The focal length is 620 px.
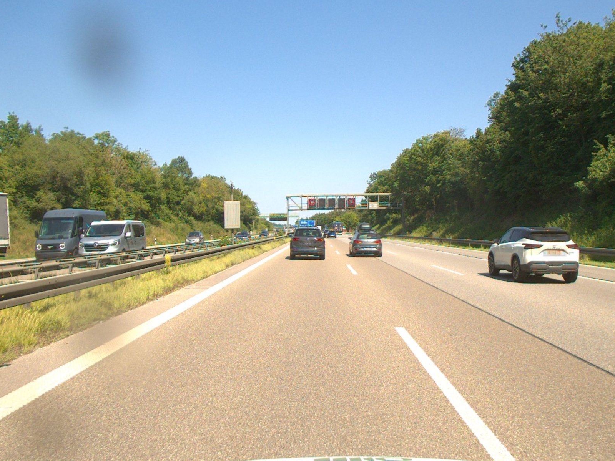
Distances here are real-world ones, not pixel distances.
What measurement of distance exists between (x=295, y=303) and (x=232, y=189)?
28274 millimetres

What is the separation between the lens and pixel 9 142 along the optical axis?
3166 inches

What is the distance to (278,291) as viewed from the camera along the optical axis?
50.6 feet

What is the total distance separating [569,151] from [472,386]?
157 ft

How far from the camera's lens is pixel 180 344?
8395 mm

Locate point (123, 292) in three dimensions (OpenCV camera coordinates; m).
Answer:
(-3.52, 1.14, 12.01)

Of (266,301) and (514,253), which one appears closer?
(266,301)

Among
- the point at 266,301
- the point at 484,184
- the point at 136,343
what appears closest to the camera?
the point at 136,343

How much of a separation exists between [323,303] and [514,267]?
849 centimetres

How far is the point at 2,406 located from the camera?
17.8 feet

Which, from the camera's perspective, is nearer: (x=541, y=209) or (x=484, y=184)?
(x=541, y=209)

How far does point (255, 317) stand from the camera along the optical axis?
10859 millimetres

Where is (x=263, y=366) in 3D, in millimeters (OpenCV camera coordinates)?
(-497, 1465, 7064)

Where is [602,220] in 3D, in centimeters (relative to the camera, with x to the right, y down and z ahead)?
(1870, -58, 3865)

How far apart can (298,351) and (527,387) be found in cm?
293

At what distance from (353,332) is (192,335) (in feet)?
7.75

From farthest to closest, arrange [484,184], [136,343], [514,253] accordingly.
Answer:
[484,184], [514,253], [136,343]

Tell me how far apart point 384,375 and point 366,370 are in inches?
12.9

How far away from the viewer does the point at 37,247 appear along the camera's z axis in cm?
5889

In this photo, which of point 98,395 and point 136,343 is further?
point 136,343

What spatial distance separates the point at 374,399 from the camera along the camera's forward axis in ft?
18.6

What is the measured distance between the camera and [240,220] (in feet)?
133

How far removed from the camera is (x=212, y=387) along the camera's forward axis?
6.07 metres
